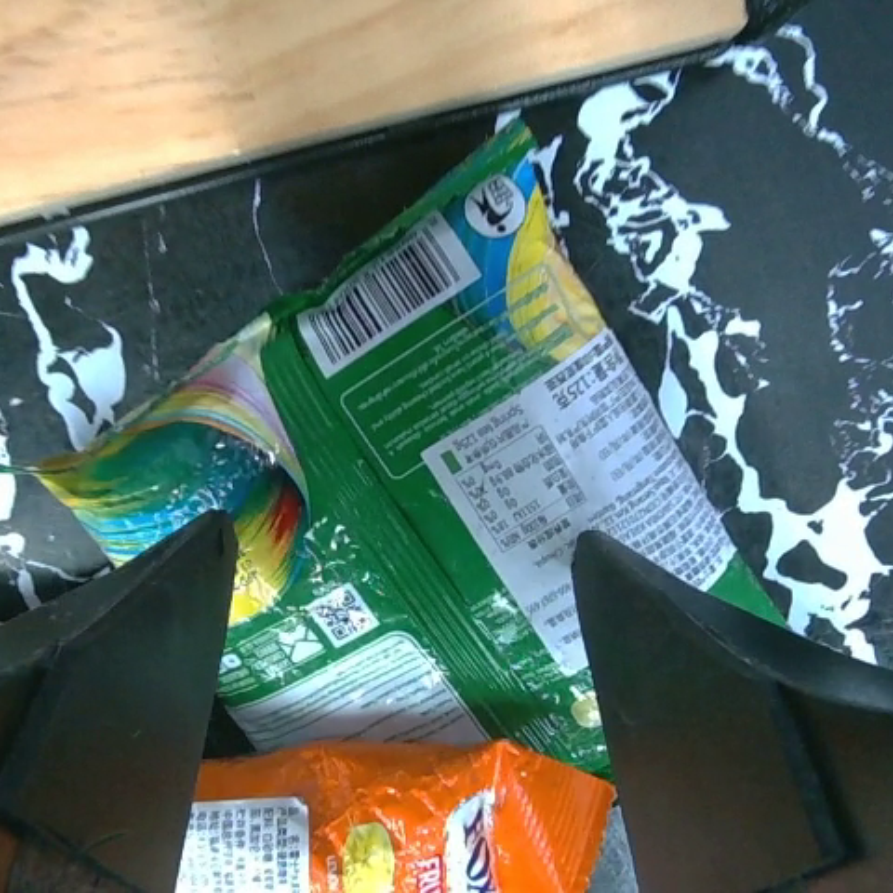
**Which way to the orange bag at 346,817 from the tool tip, left or right? Use a full sentence.**
In this image, the orange bag at 346,817 sits on the gripper's left.

**Give me the range from the camera to the orange bag at 346,817. I need it in metres. Use a full sentence.**
The photo places the orange bag at 346,817 at a depth of 0.150 m.

